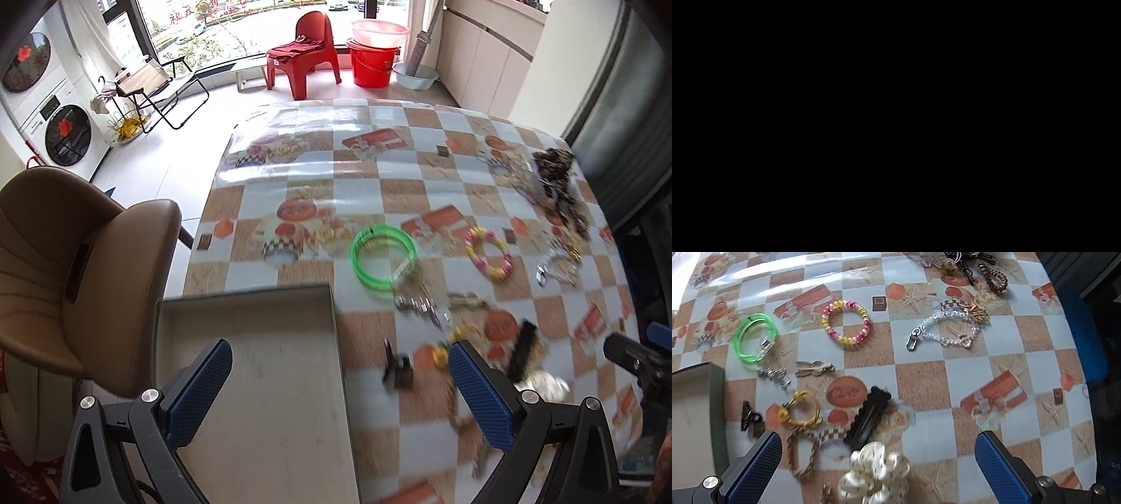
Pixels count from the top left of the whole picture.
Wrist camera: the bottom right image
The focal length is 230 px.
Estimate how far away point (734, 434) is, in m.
0.278
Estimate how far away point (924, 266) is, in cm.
34.2
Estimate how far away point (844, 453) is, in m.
0.266
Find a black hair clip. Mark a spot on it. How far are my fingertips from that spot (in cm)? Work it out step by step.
Where the fingertips would meet: pixel (879, 431), depth ≈ 12.9 cm
Black hair clip: pixel (866, 421), depth ≈ 27.1 cm
Ahead = object depth − fingertip depth = 27.1 − 12.9 = 14.2 cm
Right of the fingertips ≈ -1.4 cm
Down from the fingertips ≈ 2.8 cm
Straight-line distance = √(ahead² + right² + down²) = √(14.2² + (-1.4)² + 2.8²) = 14.5 cm
